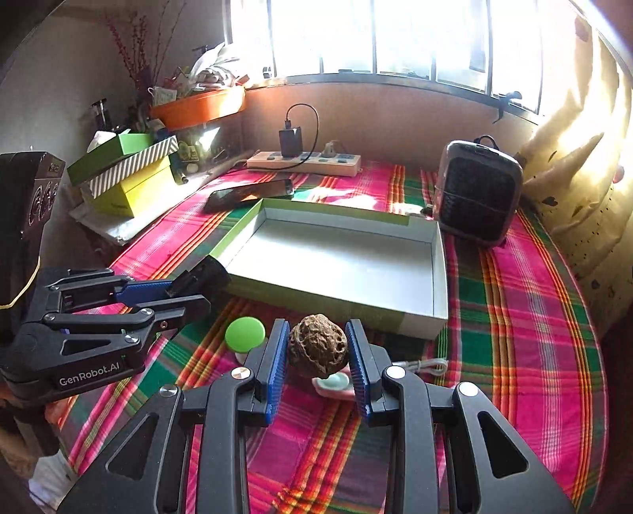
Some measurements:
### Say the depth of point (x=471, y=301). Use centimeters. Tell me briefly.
Point (x=471, y=301) sits 22.4 cm from the camera.

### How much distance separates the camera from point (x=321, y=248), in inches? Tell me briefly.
In this image, the depth of point (x=321, y=248) is roughly 11.6 in.

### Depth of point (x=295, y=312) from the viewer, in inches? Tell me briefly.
The estimated depth of point (x=295, y=312) from the camera is 9.0 in.

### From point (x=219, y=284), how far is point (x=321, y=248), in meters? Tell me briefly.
A string stretched from point (x=219, y=284) to point (x=321, y=248) would measure 0.155 m.

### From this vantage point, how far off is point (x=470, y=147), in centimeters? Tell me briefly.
In camera coordinates, point (x=470, y=147) has a depth of 23.0 cm.

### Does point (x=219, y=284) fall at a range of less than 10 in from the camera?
Yes.

